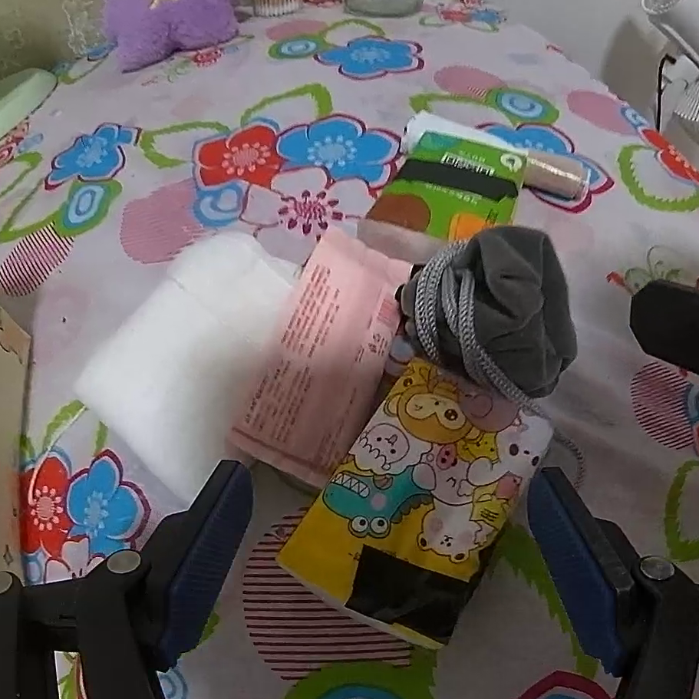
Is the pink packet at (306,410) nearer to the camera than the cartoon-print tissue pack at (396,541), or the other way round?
the cartoon-print tissue pack
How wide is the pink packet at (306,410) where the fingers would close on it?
roughly 4 cm
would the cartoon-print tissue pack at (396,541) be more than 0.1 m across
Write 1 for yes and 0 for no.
0
